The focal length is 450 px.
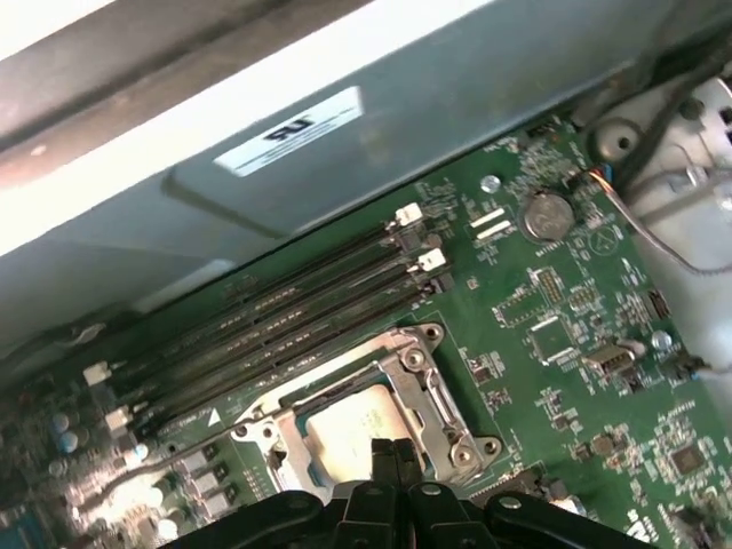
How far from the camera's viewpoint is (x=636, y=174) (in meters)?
0.210

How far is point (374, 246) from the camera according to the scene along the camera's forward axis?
7.69 inches

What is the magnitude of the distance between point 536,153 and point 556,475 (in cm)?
14.1

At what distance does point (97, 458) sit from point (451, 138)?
0.204 metres

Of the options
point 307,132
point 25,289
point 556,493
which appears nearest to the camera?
point 307,132

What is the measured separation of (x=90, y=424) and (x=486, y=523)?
0.181 meters

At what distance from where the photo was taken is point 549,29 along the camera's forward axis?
10.4cm

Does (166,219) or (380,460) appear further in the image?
(380,460)

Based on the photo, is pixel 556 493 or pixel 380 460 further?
pixel 556 493

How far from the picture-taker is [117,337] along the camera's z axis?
20.1 centimetres

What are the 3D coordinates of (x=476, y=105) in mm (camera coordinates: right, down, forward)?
(34, -54, 139)

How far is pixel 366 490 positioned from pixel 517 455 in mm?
115

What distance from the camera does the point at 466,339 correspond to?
19.8 cm

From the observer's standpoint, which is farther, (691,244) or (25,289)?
(691,244)

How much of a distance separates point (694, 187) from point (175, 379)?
0.254 meters

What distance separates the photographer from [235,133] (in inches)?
1.99

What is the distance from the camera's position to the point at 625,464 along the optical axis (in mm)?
196

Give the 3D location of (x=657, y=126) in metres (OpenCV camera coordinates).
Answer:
(0.134, -0.071, 0.207)

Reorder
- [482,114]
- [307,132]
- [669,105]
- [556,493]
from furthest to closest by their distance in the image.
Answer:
[669,105], [556,493], [482,114], [307,132]

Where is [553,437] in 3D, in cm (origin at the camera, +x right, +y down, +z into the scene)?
(8.2, 6.9, 19.7)

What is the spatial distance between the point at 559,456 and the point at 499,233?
3.99 inches

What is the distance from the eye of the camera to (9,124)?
0.049 m

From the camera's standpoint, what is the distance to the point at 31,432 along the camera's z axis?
20.1 centimetres
